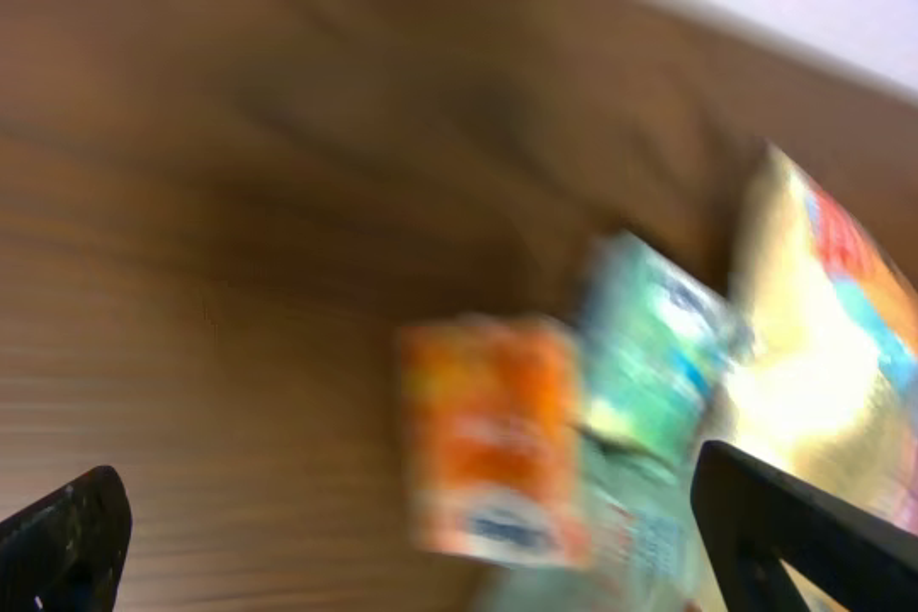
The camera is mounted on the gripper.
[request] From the camera's spot, on which side of the orange packet @ [490, 368] should I tell someone to look for the green packet @ [657, 328], right or left? Format: JSON
[reply] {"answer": "right"}
[request] Of right or left, which half of the picture contains the green packet @ [657, 328]? Format: JSON
[reply] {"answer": "right"}
